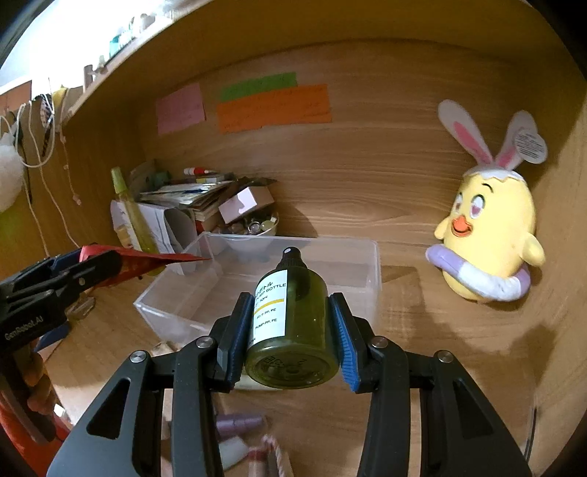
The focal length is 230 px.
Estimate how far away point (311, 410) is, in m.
0.172
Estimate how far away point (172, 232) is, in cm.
33.0
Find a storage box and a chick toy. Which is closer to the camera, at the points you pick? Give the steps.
Storage box: pixel (253, 197), depth ≈ 35.1 cm
Chick toy: pixel (467, 250), depth ≈ 20.2 cm
Depths: 20.2 < 35.1
Closer: chick toy
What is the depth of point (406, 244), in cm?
37.1
